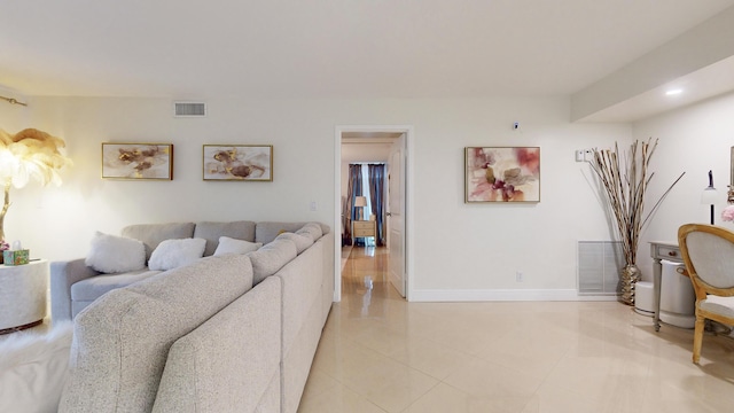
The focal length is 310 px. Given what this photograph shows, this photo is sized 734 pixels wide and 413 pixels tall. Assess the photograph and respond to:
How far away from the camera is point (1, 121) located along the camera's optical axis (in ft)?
10.8

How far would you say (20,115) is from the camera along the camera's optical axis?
3480mm

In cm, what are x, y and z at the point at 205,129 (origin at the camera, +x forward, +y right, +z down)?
(361, -190, -91)

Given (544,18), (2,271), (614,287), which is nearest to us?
(544,18)

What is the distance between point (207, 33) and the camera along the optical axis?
2264 millimetres

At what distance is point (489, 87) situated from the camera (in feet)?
10.8

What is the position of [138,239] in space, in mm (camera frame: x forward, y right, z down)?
(3281, -2448, 350)

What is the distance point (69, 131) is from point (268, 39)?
2982 millimetres

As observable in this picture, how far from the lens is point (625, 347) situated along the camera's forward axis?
97.6 inches

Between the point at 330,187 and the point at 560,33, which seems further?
the point at 330,187

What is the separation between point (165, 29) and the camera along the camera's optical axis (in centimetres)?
220

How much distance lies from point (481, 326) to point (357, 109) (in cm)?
266

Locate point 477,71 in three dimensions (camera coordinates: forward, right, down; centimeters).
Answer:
(290, 105, -127)

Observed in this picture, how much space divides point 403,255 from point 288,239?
198 cm

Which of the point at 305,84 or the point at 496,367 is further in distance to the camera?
the point at 305,84

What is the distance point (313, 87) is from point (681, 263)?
3869 mm

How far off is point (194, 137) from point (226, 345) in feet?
11.2

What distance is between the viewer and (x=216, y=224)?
3369 mm

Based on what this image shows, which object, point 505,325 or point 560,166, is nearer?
point 505,325

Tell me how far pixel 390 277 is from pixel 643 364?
114 inches

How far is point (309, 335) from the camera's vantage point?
6.75 feet

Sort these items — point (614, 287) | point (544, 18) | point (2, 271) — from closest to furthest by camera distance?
point (544, 18)
point (2, 271)
point (614, 287)

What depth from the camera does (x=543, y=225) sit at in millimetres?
3629
